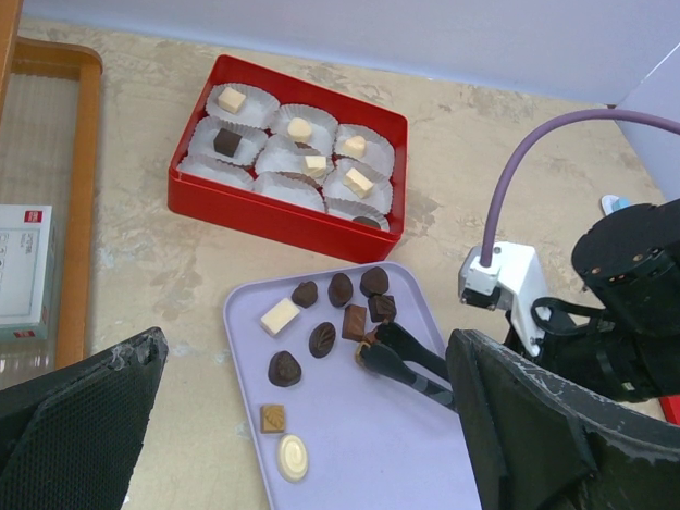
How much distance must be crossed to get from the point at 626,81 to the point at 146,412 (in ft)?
3.494

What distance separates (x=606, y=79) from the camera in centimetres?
89.9

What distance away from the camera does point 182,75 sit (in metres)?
0.607

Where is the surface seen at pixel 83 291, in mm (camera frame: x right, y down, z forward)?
(-220, 32, 397)

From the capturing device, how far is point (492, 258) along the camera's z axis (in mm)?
316

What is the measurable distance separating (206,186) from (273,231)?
0.084m

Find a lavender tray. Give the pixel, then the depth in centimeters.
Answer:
[384,451], 42.7 centimeters

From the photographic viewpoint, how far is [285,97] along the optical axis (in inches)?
23.58

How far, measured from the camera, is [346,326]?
0.473 m

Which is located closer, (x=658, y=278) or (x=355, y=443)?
(x=658, y=278)

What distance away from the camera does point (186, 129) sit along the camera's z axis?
1.599ft

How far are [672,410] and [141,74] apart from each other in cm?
77.2

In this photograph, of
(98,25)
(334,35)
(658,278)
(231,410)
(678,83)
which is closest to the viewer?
(658,278)

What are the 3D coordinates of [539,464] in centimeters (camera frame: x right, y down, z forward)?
(4.0, 4.2, 9.3)

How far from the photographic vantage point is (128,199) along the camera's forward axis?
48.6 centimetres

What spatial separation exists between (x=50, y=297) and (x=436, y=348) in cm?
36.8

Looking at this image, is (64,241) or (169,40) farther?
(169,40)

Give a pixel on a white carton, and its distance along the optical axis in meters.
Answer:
(9, 272), 0.358 meters

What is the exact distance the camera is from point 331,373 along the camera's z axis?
45.1cm
